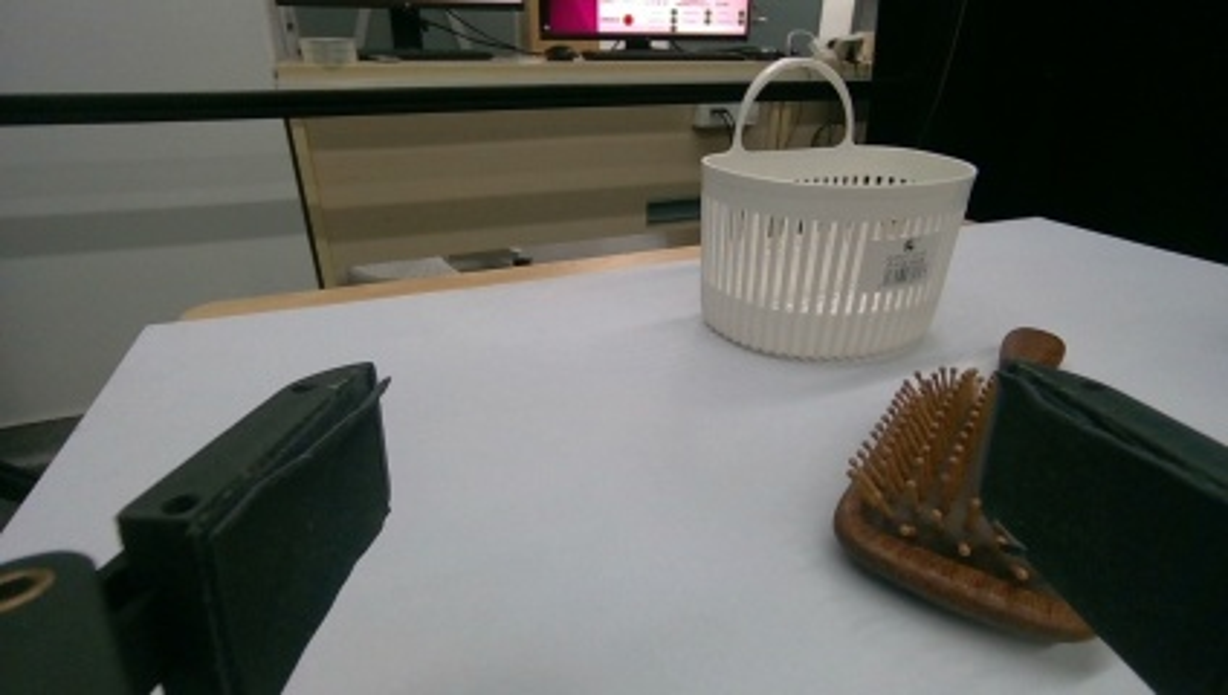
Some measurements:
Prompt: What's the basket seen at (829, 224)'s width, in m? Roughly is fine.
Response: 0.14 m.

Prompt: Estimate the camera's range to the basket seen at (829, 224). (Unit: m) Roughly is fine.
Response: 0.31 m.

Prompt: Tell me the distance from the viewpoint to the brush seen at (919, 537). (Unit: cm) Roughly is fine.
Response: 20 cm.

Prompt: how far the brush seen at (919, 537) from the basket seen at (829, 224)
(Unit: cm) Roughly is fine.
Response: 17 cm.

